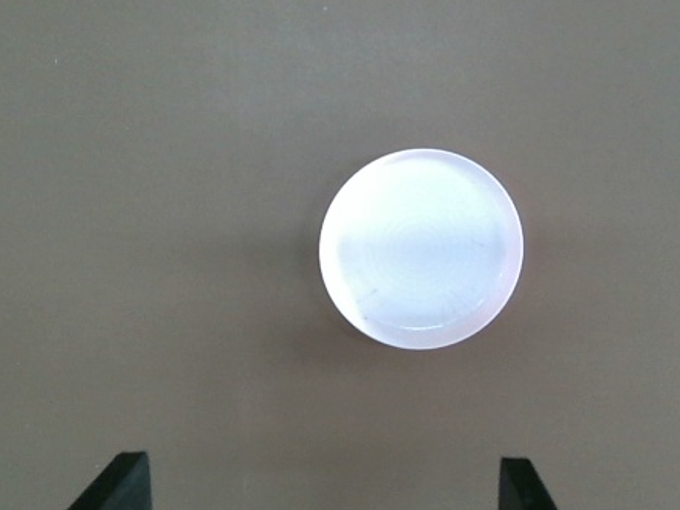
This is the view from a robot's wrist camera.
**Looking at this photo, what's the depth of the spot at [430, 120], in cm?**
53.0 centimetres

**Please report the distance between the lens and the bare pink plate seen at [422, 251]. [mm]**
551 millimetres

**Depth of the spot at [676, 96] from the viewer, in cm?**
51.9 centimetres

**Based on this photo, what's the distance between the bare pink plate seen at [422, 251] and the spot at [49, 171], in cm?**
34.7 centimetres

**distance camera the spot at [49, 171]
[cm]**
54.9 centimetres

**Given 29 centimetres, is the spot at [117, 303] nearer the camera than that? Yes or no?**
no

